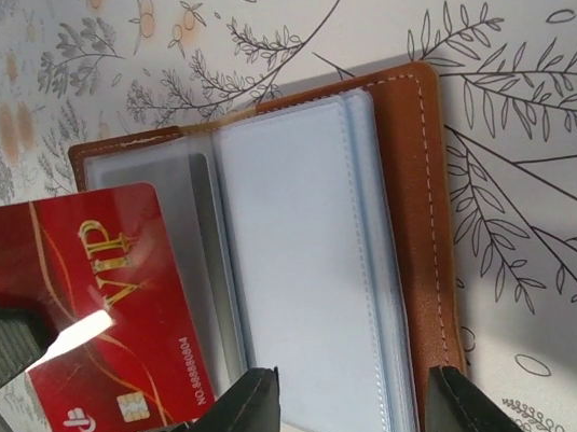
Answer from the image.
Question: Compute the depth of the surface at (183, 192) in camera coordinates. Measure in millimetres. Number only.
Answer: 161

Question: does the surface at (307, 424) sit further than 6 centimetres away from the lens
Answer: Yes

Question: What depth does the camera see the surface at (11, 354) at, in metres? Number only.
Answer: 0.150

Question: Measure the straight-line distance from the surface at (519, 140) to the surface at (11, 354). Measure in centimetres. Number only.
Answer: 15.4

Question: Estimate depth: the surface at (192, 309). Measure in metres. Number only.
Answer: 0.161

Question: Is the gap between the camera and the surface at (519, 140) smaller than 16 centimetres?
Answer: Yes

